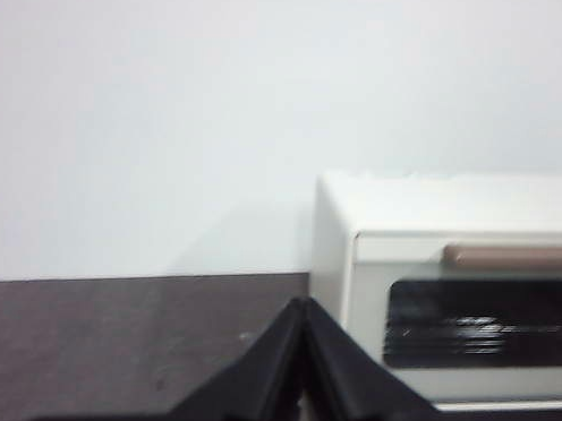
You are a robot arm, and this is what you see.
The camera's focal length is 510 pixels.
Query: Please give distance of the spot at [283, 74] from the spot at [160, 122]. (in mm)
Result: 183 mm or so.
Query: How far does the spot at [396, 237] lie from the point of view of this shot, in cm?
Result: Around 41 cm.
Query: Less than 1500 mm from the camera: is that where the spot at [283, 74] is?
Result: yes
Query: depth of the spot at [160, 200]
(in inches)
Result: 29 in, roughly.
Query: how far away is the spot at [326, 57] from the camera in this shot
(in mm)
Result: That's 712 mm.
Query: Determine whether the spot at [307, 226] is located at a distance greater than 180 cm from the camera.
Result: no
